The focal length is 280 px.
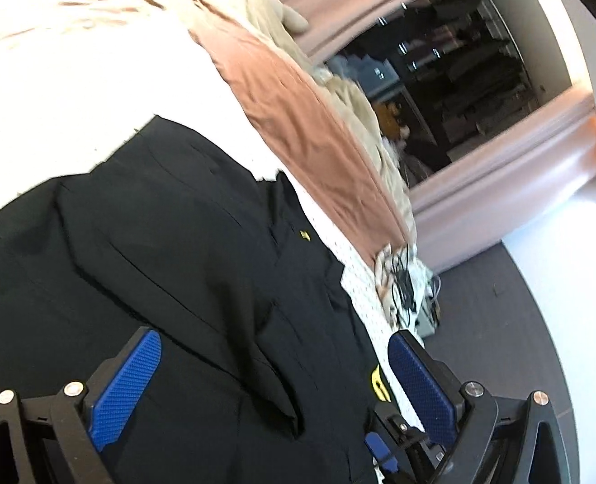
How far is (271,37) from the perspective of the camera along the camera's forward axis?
749 millimetres

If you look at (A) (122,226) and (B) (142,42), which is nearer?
(A) (122,226)

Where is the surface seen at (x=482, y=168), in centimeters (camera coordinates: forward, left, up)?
(128.8, -105.8, 41.7)

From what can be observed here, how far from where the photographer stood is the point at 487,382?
110.7 centimetres

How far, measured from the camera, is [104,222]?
0.193 meters

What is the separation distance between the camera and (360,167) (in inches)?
28.46

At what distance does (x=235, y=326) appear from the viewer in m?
0.272

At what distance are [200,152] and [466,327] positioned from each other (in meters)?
1.729

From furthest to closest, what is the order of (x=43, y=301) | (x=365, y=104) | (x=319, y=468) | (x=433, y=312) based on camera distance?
(x=433, y=312) → (x=365, y=104) → (x=319, y=468) → (x=43, y=301)

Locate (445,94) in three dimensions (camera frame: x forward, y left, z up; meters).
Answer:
(1.528, -1.037, 1.014)

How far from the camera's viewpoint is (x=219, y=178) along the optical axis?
36.5 cm

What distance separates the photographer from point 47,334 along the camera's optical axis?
0.376 ft

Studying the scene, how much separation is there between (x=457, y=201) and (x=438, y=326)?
2.572 ft

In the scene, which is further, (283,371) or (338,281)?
(338,281)

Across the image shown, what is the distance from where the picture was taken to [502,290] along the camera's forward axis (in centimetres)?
142.1

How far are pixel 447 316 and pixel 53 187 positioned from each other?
75.67 inches

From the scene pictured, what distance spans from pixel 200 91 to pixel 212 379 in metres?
0.491

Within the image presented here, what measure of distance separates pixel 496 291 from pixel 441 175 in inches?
32.90

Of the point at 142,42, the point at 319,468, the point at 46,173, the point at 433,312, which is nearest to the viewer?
the point at 46,173

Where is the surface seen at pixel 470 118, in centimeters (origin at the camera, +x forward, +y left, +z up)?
(151.5, -121.6, 85.4)

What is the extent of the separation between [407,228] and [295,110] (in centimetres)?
53.2

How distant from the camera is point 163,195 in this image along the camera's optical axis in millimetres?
263

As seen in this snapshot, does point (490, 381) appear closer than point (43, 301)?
No
